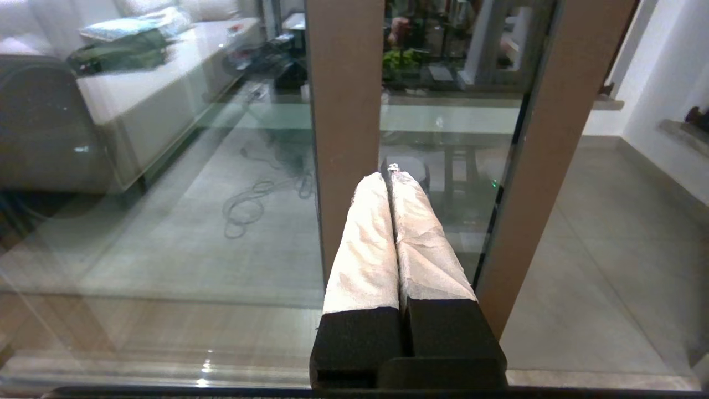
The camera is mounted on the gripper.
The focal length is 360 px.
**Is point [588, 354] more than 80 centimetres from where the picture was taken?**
Yes

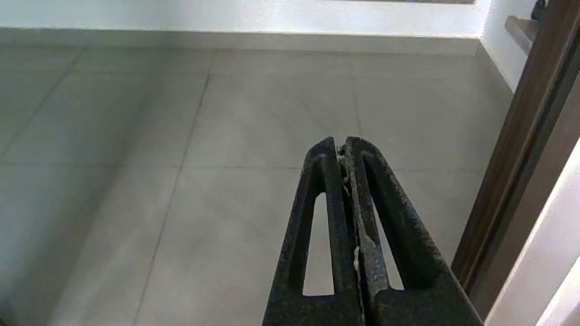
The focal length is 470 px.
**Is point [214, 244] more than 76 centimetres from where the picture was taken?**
Yes

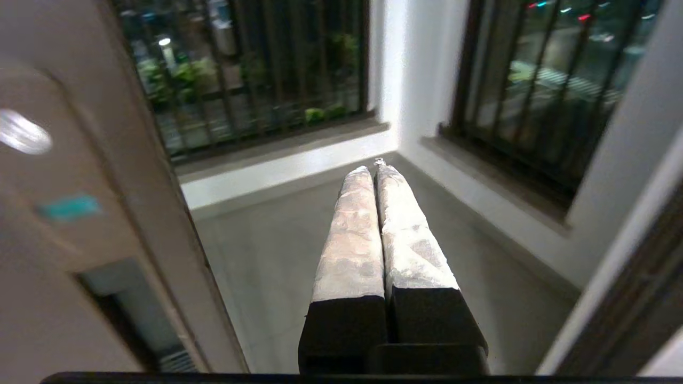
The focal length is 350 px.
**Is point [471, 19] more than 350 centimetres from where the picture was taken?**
No

